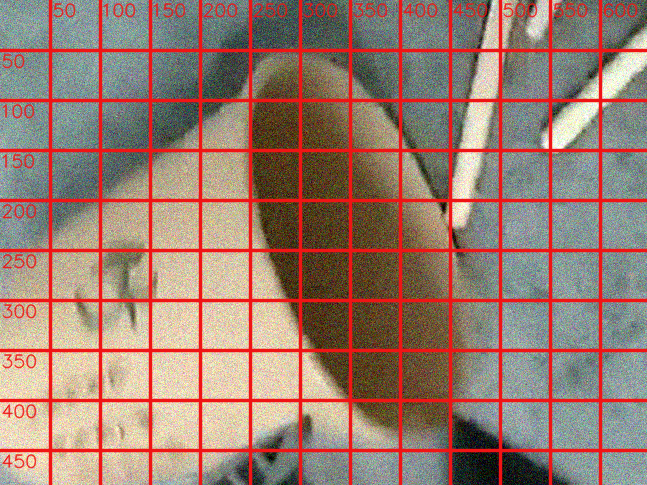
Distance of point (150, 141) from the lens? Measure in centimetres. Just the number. 24.2
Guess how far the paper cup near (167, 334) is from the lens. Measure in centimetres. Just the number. 17.7
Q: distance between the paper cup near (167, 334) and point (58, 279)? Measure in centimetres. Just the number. 3.2
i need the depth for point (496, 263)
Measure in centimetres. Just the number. 22.5
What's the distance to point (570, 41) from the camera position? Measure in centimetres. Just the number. 20.9
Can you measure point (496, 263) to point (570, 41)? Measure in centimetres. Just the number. 5.1
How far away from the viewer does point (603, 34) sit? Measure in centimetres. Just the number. 20.7
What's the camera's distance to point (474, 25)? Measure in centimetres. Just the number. 21.4
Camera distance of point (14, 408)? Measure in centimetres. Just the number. 20.6
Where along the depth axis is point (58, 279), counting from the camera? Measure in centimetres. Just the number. 19.7
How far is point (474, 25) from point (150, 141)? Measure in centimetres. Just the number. 8.2
